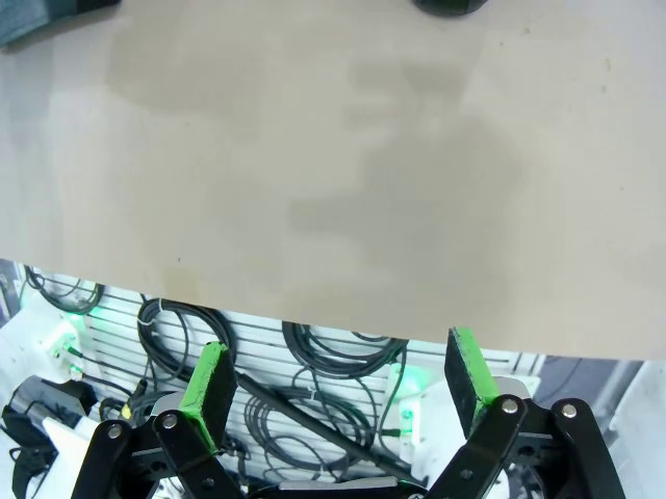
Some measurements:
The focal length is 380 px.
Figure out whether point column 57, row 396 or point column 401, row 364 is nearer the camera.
Point column 401, row 364.
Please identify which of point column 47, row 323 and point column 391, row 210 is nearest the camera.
Point column 391, row 210.
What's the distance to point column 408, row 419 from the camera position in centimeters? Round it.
Around 54 centimeters.
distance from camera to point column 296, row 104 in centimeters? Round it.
Around 29 centimeters.
